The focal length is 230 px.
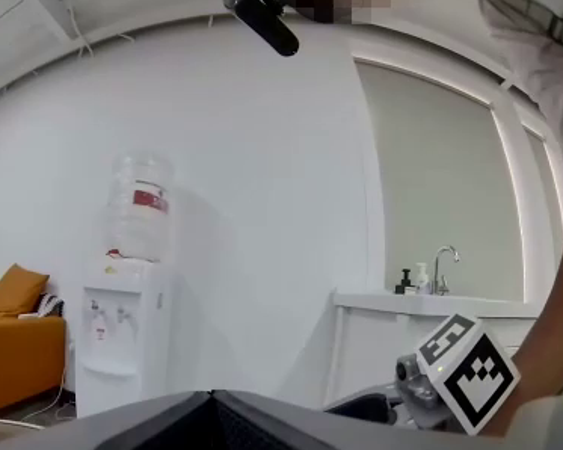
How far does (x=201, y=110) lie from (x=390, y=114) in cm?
122.5

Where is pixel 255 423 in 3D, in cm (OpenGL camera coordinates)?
(-0.4, -6.9, -6.2)

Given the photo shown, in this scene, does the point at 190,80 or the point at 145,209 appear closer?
the point at 145,209

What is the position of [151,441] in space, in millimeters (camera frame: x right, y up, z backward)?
(-35, -66, -42)

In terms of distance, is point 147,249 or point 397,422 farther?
point 147,249

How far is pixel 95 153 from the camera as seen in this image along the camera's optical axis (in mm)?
1105

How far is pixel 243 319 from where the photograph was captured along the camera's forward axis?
95.5 cm

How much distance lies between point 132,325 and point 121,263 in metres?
0.231

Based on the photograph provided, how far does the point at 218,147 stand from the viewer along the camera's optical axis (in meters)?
1.184

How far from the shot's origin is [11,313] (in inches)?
22.11

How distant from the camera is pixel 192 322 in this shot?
2.996 feet

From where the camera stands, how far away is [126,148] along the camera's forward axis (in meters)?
1.131

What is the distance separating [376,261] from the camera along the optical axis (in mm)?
1116

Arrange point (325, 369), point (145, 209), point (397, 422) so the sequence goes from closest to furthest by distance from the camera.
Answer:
point (397, 422), point (145, 209), point (325, 369)

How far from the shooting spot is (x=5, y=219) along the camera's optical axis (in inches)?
35.07

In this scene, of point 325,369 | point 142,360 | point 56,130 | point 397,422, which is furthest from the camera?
point 56,130

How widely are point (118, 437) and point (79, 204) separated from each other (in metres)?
1.478

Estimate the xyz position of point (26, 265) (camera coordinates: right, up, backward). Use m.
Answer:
(-1.565, -0.168, -0.836)

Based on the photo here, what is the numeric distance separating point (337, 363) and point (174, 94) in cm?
172.2

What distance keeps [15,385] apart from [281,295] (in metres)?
1.348

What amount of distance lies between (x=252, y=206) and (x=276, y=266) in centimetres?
31.0

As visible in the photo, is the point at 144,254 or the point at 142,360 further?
the point at 144,254

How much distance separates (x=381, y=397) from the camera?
0.648 feet
